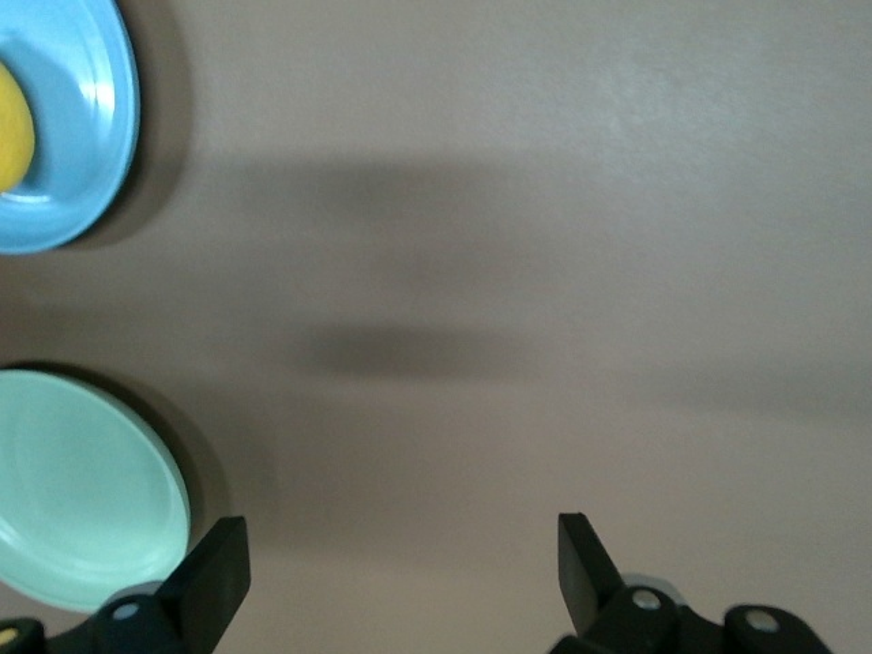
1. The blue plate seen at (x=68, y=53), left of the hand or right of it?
Left, that's it.
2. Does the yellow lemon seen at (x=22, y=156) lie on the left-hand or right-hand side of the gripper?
Going by the photo, left.
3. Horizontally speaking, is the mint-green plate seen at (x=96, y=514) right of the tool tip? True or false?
false
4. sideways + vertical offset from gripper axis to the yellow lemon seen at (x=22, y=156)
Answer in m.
You'd move 0.221 meters left and 0.141 meters up.
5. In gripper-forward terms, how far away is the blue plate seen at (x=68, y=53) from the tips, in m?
0.152 meters in the pointing direction.
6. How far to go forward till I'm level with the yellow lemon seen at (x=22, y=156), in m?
0.148 meters along the approach axis.
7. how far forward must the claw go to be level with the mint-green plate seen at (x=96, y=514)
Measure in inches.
Approx. 8.9 inches.
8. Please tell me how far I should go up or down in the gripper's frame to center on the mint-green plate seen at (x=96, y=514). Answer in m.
You'd move 0.108 meters down.
